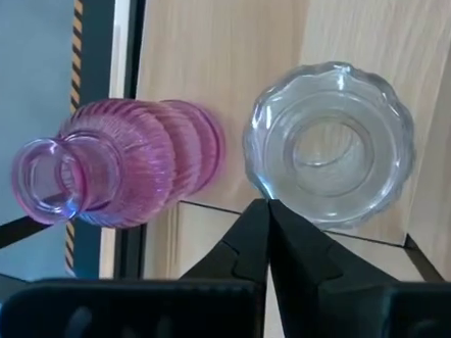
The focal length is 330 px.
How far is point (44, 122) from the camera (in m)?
1.273
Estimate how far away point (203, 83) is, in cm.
22.4
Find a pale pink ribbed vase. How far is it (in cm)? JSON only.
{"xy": [121, 162], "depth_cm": 13.1}
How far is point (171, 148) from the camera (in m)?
0.156
